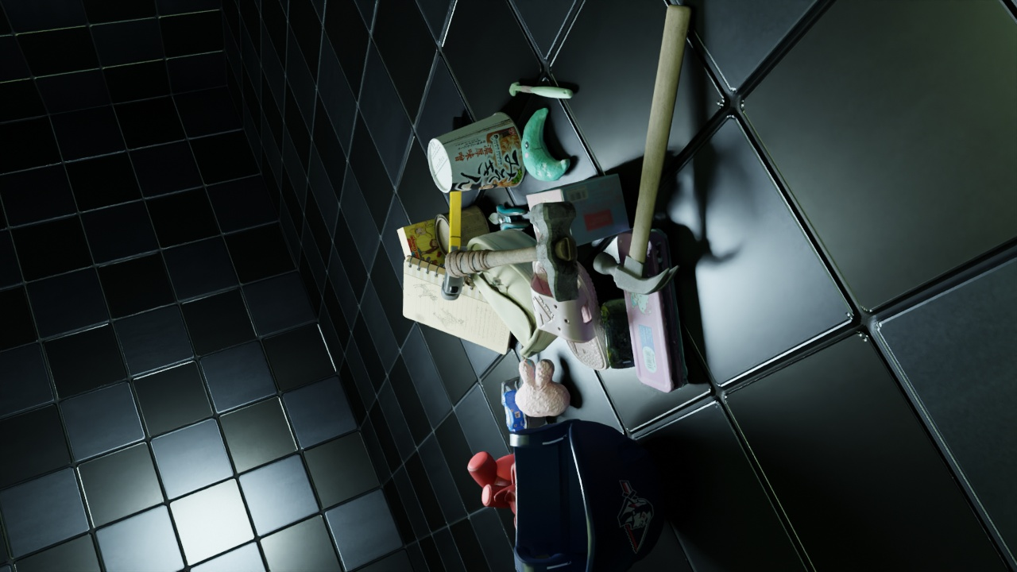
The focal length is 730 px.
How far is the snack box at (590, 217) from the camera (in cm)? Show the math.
Opposite edges: (528, 207), (620, 182)
True span: about 12.7 cm
Span in the image = sqrt((620 - 528)^2 + (207 - 182)^2) = 95 px
Depth = focal length * true span / span in the image = 730 * 12.7 / 95 = 97.6 cm
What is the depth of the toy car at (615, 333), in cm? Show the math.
Opposite edges: (610, 300), (621, 368)
True span: about 9.6 cm
Span in the image = sqrt((621 - 610)^2 + (368 - 300)^2) = 69 px
Depth = focal length * true span / span in the image = 730 * 9.6 / 69 = 101.6 cm
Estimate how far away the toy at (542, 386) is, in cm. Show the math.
Opposite edges: (542, 358), (542, 417)
True span: about 10.2 cm
Span in the image = 417 - 358 = 59 px
Depth = focal length * true span / span in the image = 730 * 10.2 / 59 = 126.2 cm
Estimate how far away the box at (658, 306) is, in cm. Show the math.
Opposite edges: (650, 231), (673, 390)
True span: about 20.5 cm
Span in the image = sqrt((673 - 650)^2 + (390 - 231)^2) = 161 px
Depth = focal length * true span / span in the image = 730 * 20.5 / 161 = 93.0 cm
